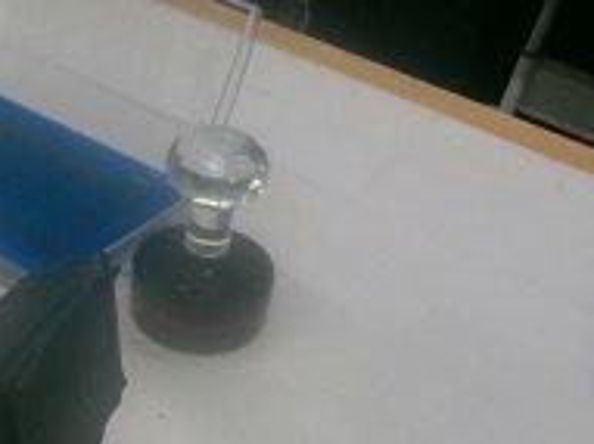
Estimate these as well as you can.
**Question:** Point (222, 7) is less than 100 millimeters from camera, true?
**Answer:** No.

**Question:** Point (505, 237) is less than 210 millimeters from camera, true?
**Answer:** No.

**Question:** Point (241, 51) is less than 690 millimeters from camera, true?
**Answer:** Yes.

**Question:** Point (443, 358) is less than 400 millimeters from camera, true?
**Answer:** Yes.

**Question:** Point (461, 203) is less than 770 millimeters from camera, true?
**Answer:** Yes.

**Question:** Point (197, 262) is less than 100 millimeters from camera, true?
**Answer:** No.

